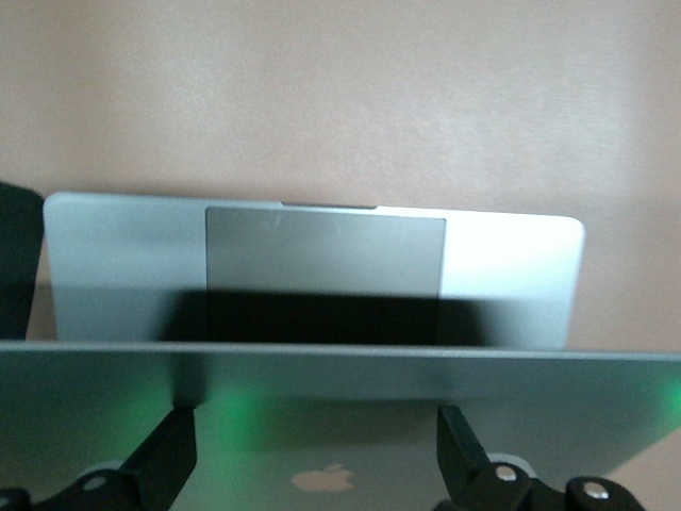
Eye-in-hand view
State the up/down offset of the apple logo from the gripper's pointing line in the end effector's frame. (in inches) Leave out the unit. Positive means up.

-1.4

What's the approach-axis offset to the apple logo from the fingertips? (in inches) Leave out the unit.

0.5

